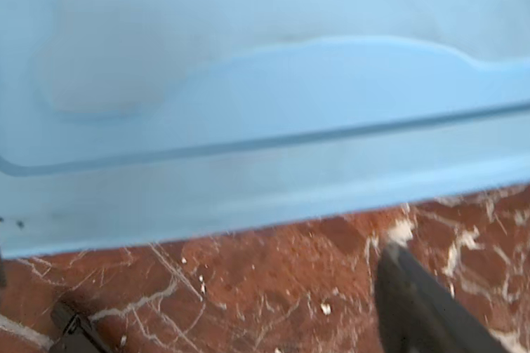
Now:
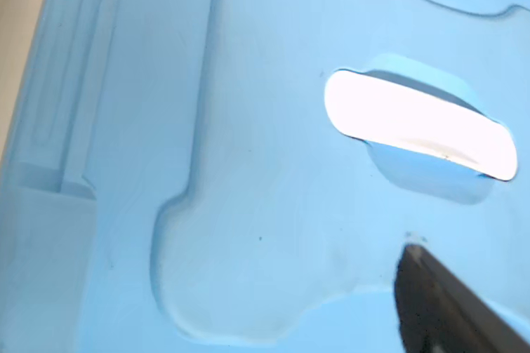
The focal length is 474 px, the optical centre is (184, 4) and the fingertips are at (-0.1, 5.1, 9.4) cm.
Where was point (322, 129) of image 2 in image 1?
out of view
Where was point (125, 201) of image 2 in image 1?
[9, 46]
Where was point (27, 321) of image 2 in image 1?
out of view
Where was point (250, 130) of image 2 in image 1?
out of view
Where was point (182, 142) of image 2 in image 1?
out of view
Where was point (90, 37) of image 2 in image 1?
out of view
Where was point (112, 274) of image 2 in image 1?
[8, 90]
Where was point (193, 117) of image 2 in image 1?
out of view
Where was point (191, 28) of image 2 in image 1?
out of view
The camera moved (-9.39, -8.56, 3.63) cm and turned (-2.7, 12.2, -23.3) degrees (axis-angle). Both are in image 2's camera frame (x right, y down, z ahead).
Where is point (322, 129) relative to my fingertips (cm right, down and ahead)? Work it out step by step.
In image 1: out of view, so can't triangulate
Estimated depth ≈ 18.0 cm
Right of the camera ≈ 5.3 cm
Down from the camera ≈ 4.4 cm
Offset = (right, down, depth) - fingertips = (5.3, 4.4, 18.0) - (-0.1, 5.1, 9.4) = (5.4, -0.7, 8.6) cm
Between the fingers? no
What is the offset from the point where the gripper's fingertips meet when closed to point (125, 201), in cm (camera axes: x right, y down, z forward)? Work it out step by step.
In image 1: (9, 46)
Lens distortion: small
Without the rotation = (9, 46) rotated by (2.7, -12.2, 23.3) degrees = (-113, -75)
Disparity in y = -75 - 201 = -276 px
Pixels from centre = -75 - 4 = -79 px
Depth = (focal length * move down - pixels from centre * move ahead) / disparity = (474 * (-8.56) - (-79) * 3.63) / (-276) = (-4057.44 - (-286.77)) / (-276) = -3770.67 / (-276) = 13.7 cm
Right of the camera ≈ -1.7 cm
Down from the camera ≈ 5.3 cm
Offset = (right, down, depth) - fingertips = (-1.7, 5.3, 13.7) - (-0.1, 5.1, 9.4) = (-1.6, 0.2, 4.3) cm
Between the fingers? no
